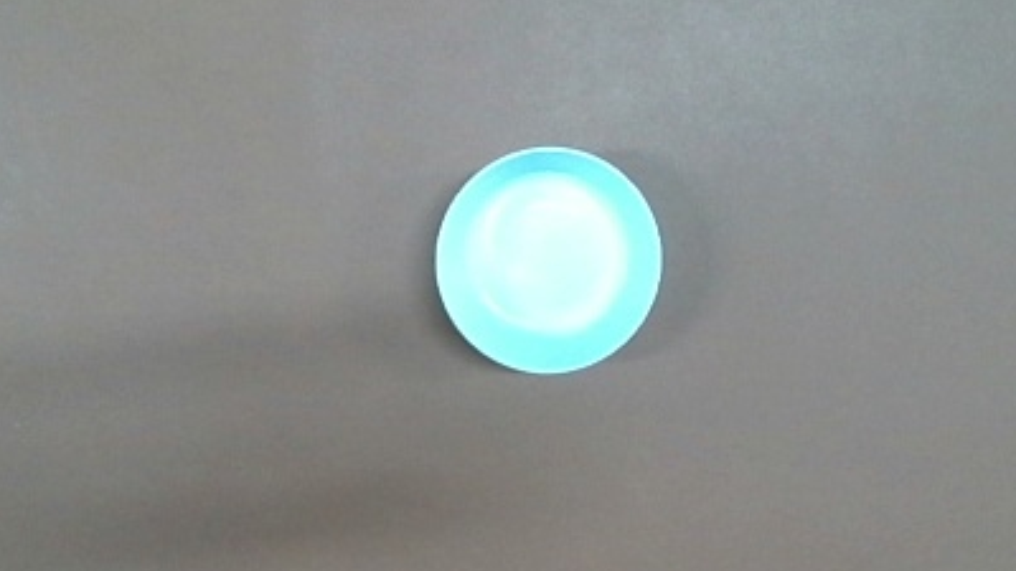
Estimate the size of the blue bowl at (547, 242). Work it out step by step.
Physical span ~ 12.3 cm
Opposite edges: (549, 148), (549, 371)
Span in the image = 371 - 148 = 223 px
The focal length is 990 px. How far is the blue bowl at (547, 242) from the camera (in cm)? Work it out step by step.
Distance from the camera = focal length * physical span / span in the image = 990 * 12.3 / 223 = 54.6 cm
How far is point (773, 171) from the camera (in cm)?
54.3
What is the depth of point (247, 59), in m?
0.54
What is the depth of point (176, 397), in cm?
60.0
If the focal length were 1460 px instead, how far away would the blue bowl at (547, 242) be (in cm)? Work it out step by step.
Distance from the camera = focal length * physical span / span in the image = 1460 * 12.3 / 223 = 80.5 cm
